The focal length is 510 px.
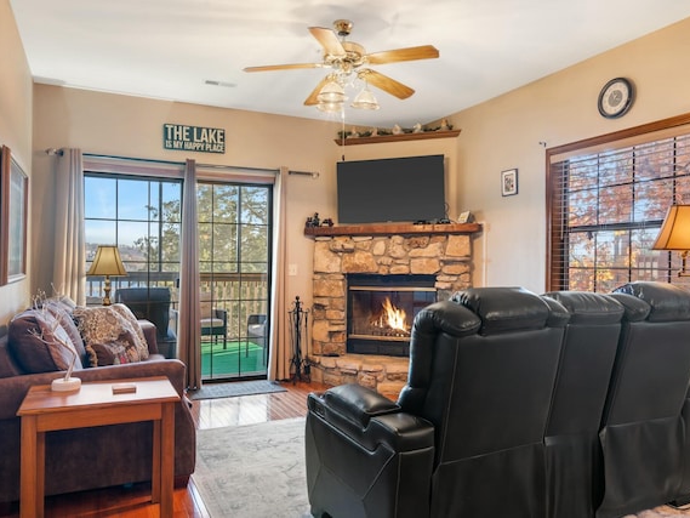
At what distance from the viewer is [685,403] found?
2.53 meters

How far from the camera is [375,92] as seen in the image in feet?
16.0

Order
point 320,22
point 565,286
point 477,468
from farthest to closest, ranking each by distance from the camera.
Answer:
point 565,286, point 320,22, point 477,468

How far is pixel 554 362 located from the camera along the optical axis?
6.67 feet

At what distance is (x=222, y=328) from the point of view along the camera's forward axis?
548 centimetres

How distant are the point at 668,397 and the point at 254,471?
229 cm

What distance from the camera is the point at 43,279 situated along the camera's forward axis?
4.59 m

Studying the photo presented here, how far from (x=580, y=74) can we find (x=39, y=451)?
14.6ft

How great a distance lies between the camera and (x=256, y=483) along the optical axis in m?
2.96

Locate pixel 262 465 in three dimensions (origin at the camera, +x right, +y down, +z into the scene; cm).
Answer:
(-52, 129, 322)

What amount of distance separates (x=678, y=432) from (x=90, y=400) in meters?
2.81

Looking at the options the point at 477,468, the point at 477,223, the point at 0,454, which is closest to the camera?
the point at 477,468

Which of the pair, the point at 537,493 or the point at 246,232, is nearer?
the point at 537,493

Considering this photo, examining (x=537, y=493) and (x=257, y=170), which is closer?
(x=537, y=493)

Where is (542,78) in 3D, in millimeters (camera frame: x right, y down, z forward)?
(1724, -1576, 4475)

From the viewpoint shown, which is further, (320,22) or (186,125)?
(186,125)

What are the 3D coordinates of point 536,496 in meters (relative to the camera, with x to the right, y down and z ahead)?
(0.79, 0.98, 2.13)

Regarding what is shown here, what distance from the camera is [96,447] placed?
2.70 meters

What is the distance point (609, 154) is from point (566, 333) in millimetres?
2487

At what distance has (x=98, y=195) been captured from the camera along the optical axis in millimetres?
4938

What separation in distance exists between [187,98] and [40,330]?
3097 millimetres

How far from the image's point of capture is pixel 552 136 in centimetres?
442

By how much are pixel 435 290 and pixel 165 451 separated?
348 centimetres
